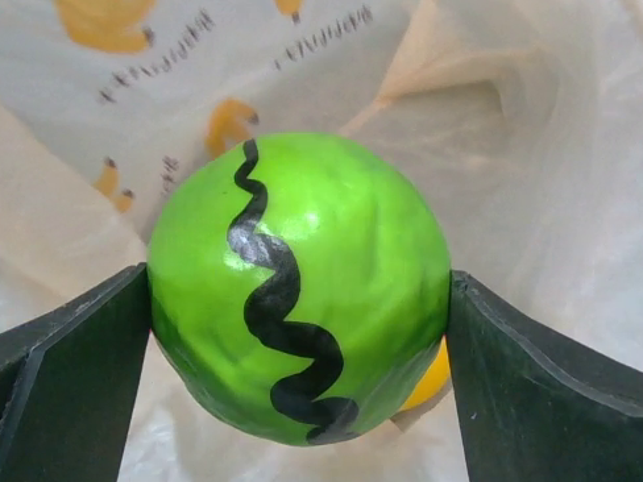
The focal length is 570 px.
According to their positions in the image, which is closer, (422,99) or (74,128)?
(74,128)

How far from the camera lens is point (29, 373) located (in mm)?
85

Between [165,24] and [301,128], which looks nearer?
[165,24]

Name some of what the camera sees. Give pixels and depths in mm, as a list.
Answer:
- striped ball (298, 286): 118 mm

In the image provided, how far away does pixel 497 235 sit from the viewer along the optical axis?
35.0 centimetres

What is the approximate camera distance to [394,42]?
1.354 ft

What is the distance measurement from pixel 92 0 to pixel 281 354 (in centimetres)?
21.0

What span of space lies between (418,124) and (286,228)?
0.935 ft

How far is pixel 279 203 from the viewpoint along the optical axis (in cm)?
12.4

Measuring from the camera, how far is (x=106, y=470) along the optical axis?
116 millimetres

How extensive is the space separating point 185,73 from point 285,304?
247 millimetres

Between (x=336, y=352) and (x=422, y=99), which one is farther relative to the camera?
(x=422, y=99)

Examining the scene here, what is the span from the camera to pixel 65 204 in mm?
233

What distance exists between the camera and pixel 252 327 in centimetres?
11.9

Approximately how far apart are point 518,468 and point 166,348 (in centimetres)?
8.0

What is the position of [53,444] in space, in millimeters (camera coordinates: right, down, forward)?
(-43, 33, 93)

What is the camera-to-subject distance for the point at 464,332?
126 millimetres

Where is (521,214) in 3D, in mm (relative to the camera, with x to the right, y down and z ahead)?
(123, -17, 353)
